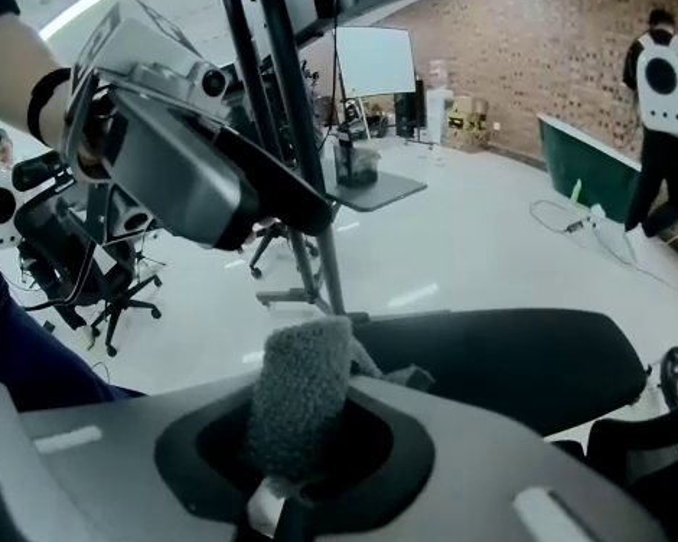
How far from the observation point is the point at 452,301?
1.006m

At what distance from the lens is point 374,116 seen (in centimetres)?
394.0

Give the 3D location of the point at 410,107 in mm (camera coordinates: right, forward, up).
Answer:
(1282, 3092, 2698)

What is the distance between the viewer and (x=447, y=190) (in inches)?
72.82

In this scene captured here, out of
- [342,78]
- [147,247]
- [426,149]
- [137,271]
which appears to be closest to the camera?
[137,271]

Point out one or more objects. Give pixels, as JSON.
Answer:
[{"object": "folded grey cloth", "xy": [299, 389]}]

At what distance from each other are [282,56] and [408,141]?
3.676 m

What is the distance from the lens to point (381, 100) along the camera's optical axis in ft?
12.492

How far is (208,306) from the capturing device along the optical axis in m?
1.134

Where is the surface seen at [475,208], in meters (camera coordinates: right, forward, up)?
(1.094, 1.594, 0.481)

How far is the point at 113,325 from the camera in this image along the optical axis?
91.4 centimetres

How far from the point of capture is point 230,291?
121.1 cm

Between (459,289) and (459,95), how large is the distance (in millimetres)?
3156

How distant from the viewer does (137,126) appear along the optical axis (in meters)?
0.061

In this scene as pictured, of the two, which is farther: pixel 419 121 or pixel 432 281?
pixel 419 121

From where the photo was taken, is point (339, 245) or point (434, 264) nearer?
point (434, 264)

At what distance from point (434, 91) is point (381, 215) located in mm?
2664

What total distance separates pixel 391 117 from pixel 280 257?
4.061m
